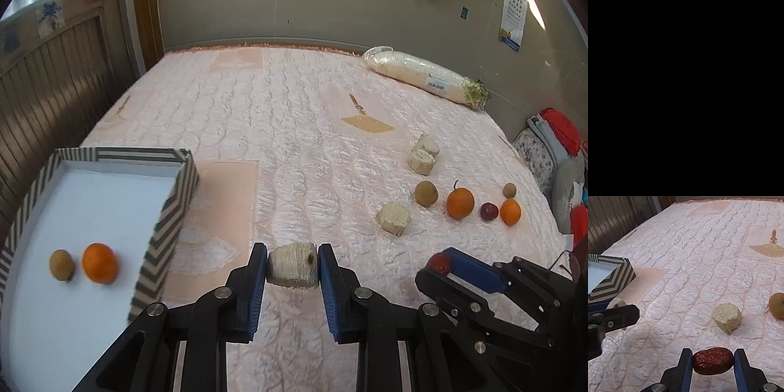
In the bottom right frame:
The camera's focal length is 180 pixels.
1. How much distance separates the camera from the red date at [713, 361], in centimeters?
11.6 cm
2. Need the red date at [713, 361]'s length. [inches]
1.1 in
